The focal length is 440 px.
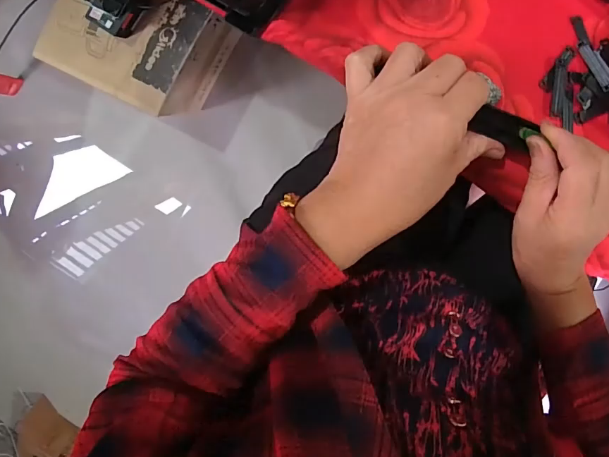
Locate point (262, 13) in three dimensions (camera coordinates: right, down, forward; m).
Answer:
(-0.035, -0.151, 0.279)

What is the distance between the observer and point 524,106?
0.299 meters

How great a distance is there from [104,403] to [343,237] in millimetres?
193

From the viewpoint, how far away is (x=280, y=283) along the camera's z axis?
0.269m

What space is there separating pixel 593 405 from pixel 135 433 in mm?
339

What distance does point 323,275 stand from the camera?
0.265 m

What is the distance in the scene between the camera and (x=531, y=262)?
0.283m

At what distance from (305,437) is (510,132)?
0.257 meters

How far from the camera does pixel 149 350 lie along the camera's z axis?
28.3 centimetres

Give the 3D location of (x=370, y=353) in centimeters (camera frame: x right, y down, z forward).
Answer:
(4.5, 8.6, 28.9)

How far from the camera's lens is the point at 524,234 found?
28.2 centimetres

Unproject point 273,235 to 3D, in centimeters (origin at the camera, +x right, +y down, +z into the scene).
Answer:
(-1.9, 0.4, 27.1)

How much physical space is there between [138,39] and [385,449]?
0.692 m

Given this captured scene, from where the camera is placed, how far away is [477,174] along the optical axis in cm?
34.4

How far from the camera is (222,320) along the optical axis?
274 millimetres

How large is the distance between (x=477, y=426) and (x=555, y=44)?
0.296m

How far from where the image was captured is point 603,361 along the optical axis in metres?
0.276

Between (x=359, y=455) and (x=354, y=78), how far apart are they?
222 millimetres
